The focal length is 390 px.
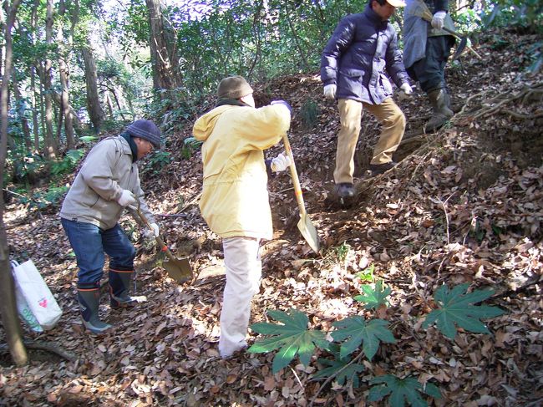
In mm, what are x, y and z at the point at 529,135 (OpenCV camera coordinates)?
(2690, -706, 4043)

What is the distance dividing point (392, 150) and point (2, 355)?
469cm

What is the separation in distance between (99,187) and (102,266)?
0.86 meters

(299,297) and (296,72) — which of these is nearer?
(299,297)

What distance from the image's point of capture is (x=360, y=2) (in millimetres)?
8125

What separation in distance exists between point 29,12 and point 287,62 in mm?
9827

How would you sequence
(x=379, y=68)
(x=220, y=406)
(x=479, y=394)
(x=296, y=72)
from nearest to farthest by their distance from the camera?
1. (x=479, y=394)
2. (x=220, y=406)
3. (x=379, y=68)
4. (x=296, y=72)

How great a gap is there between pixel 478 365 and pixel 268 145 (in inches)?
82.2

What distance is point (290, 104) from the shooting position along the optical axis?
7.61m

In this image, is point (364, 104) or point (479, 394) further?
point (364, 104)

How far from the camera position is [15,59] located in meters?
10.5

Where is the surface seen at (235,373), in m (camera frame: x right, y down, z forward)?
(-0.29, 1.37, 3.12)

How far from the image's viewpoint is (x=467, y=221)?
140 inches

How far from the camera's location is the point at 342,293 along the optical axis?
11.2 ft

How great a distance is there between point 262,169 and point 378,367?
5.59ft

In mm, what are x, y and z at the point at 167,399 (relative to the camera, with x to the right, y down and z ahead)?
(-854, 1605, 3180)

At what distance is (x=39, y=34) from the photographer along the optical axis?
13930 millimetres

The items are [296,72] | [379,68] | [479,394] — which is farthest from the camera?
[296,72]

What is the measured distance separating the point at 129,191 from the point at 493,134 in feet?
13.0

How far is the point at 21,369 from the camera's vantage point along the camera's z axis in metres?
3.65

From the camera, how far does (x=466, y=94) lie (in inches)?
215

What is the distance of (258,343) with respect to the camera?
2.59 metres

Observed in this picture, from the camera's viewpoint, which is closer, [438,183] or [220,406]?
[220,406]
